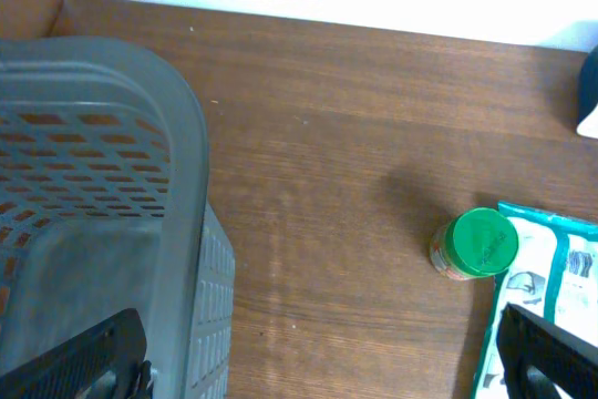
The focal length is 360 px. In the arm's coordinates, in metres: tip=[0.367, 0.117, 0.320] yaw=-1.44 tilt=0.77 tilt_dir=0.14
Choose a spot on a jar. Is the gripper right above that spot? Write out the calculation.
Jar: pixel (475, 242)
Where the gripper would land: (323, 320)
Gap right in the picture ≈ 0.150 m
Gap up in the picture ≈ 0.076 m
Picture right, in the arm's axes = (cos(yaw), sin(yaw)) = (cos(-1.44), sin(-1.44)) = (0.130, -0.991)
Picture up, in the arm's axes = (-sin(yaw), cos(yaw)) = (0.991, 0.130)
Move = gap right × picture right + gap up × picture up = 0.150 × (0.130, -0.991) + 0.076 × (0.991, 0.130) = (0.095, -0.139) m
Target = tip + move = (0.367, 0.117) + (0.095, -0.139) = (0.462, -0.022) m
Length of the move = √(0.095² + (-0.139)²) = 0.168 m
Lined up (within 0.02 m)? 0.168 ≥ 0.02, so no
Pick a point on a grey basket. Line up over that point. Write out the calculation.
Grey basket: pixel (96, 237)
Where the gripper would land: (323, 320)
Gap right in the picture ≈ -0.263 m
Gap up in the picture ≈ 0.086 m
Picture right, in the arm's axes = (cos(yaw), sin(yaw)) = (cos(-1.44), sin(-1.44)) = (0.130, -0.991)
Picture up, in the arm's axes = (-sin(yaw), cos(yaw)) = (0.991, 0.130)
Move = gap right × picture right + gap up × picture up = -0.263 × (0.130, -0.991) + 0.086 × (0.991, 0.130) = (0.051, 0.272) m
Target = tip + move = (0.367, 0.117) + (0.051, 0.272) = (0.418, 0.389) m
Length of the move = √(0.051² + 0.272²) = 0.277 m
Lined up to begin with (within 0.02 m)? 0.277 ≥ 0.02, so no
